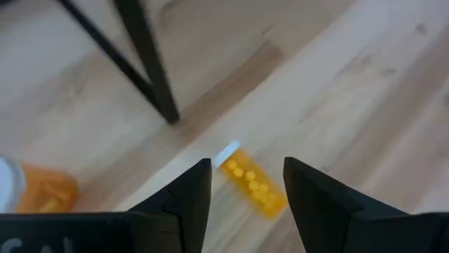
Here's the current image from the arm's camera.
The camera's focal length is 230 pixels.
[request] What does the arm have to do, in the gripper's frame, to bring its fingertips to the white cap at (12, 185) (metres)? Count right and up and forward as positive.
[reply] -0.120, -0.012, +0.002
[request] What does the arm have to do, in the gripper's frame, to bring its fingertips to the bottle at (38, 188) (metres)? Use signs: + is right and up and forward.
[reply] -0.134, -0.032, +0.028
